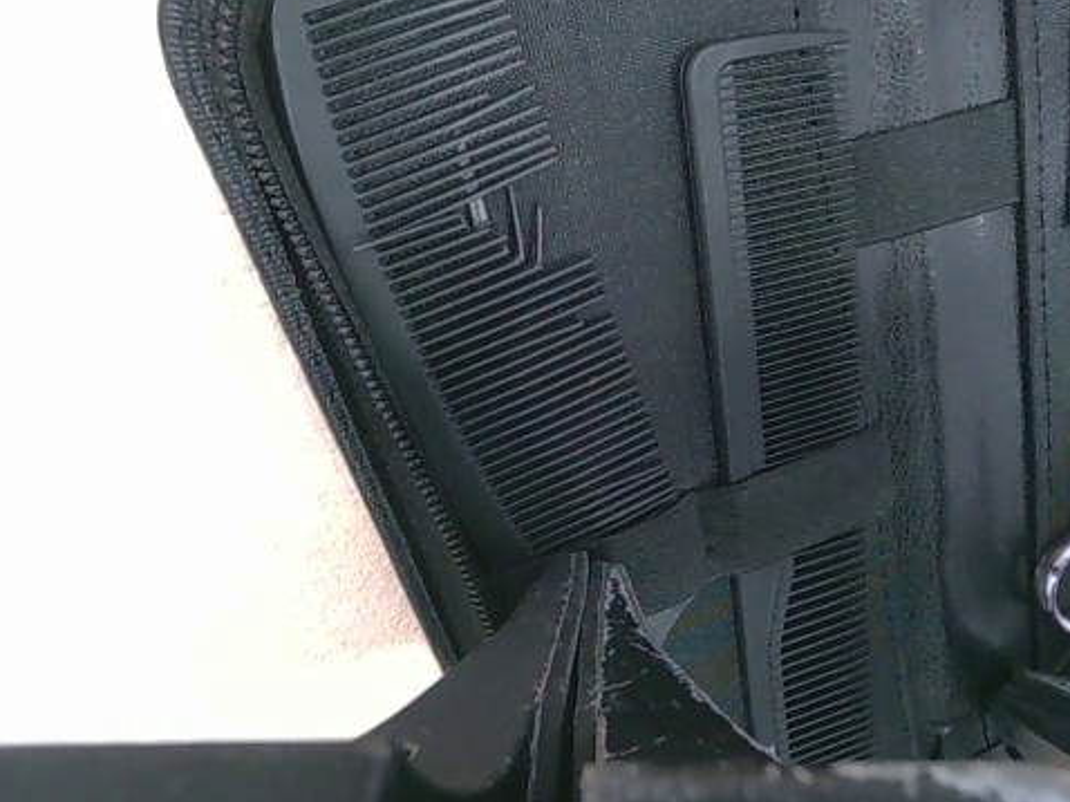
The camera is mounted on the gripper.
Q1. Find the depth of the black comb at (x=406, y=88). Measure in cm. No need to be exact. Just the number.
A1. 12

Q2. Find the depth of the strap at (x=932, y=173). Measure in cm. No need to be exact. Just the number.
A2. 15

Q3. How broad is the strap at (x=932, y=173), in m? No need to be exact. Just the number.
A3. 0.02

